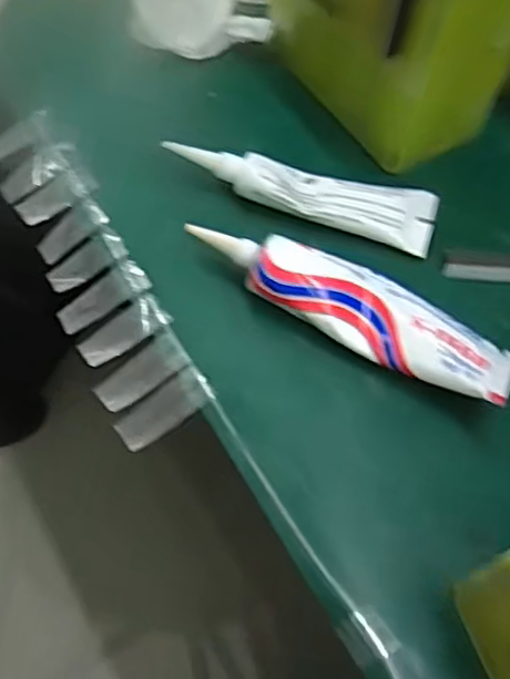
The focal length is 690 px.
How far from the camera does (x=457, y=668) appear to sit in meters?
0.326

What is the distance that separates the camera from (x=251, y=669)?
92.8cm

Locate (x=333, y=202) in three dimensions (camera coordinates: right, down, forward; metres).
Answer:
(0.043, -0.077, 0.394)

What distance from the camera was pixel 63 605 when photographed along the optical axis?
36.87 inches

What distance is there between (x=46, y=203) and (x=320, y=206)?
162 mm

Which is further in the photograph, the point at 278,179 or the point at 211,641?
the point at 211,641

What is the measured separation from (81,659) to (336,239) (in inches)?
30.17

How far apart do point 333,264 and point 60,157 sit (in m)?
0.189

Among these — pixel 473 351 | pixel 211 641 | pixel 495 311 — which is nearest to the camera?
pixel 473 351

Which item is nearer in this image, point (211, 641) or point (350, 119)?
point (350, 119)

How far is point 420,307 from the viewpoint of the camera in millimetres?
347

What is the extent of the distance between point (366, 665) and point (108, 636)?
2.704 feet

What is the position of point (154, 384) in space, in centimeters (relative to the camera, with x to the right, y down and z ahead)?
(-5.1, 2.3, 34.8)

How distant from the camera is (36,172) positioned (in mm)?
417

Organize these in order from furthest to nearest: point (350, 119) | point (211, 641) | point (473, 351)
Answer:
1. point (211, 641)
2. point (350, 119)
3. point (473, 351)

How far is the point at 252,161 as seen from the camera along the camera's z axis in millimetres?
392

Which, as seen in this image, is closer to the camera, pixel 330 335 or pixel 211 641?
pixel 330 335

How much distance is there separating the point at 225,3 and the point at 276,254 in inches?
7.87

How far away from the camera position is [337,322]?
347 millimetres

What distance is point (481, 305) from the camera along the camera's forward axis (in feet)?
1.238

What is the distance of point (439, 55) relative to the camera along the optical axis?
0.354m

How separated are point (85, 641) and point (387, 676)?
75.3 centimetres

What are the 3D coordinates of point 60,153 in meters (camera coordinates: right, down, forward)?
(-0.121, -0.116, 0.424)
